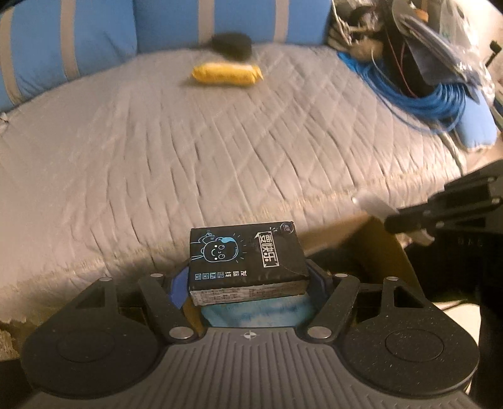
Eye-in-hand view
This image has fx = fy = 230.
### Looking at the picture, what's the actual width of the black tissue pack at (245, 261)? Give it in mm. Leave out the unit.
66

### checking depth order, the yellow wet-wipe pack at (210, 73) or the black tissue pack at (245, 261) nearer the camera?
black tissue pack

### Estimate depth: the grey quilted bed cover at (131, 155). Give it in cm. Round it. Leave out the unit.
31

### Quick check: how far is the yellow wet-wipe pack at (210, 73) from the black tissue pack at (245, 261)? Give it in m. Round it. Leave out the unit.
0.40

